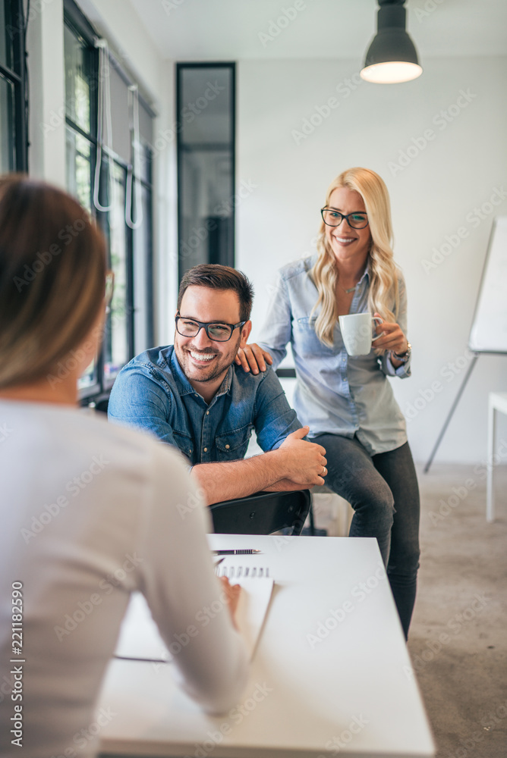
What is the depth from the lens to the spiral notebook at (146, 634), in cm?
87.7
